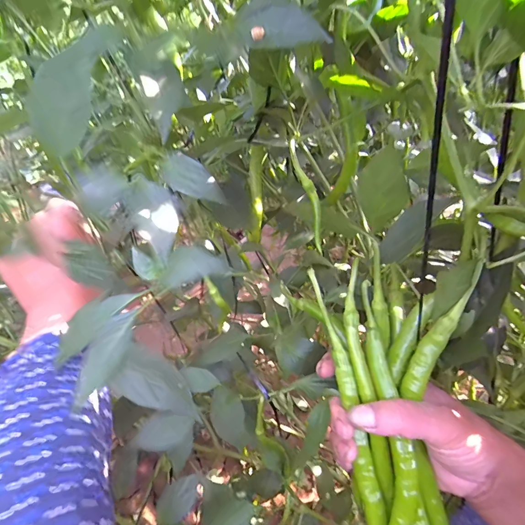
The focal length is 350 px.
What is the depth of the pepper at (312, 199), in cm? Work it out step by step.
Endpoints: (290, 140), (322, 252)
Physical size: about 9.6 cm
Apparent size = sqrt((322 - 290)^2 + (252 - 140)^2) = 116 px
Depth = focal length * physical size / apparent size = 350 * 9.6 / 116 = 29.0 cm
